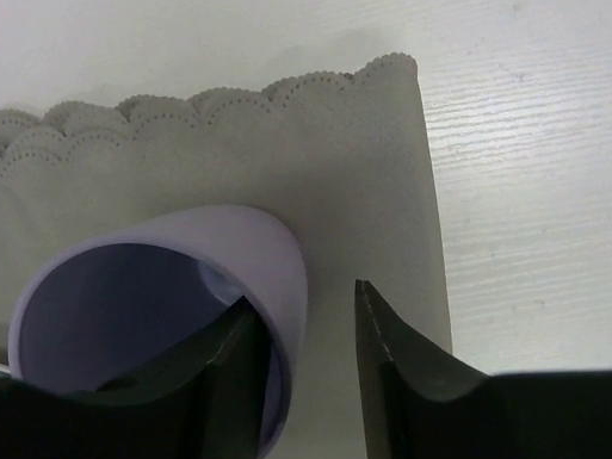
Say whether the point at (x=347, y=398) is located less than 9.7 centimetres from the camera that shot this.
Answer:
no
What's the camera depth reading for the point at (x=395, y=285)?
Answer:
20.9 centimetres
From the camera, how far is the point at (x=97, y=95)?
Answer:
23.8 centimetres
